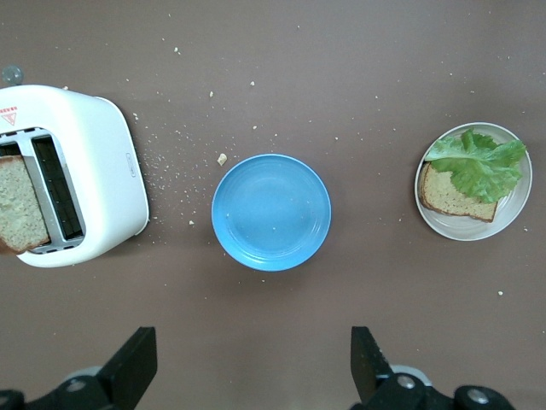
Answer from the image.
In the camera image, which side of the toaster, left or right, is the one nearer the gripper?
right
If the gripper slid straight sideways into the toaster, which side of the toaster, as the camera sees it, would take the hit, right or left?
right
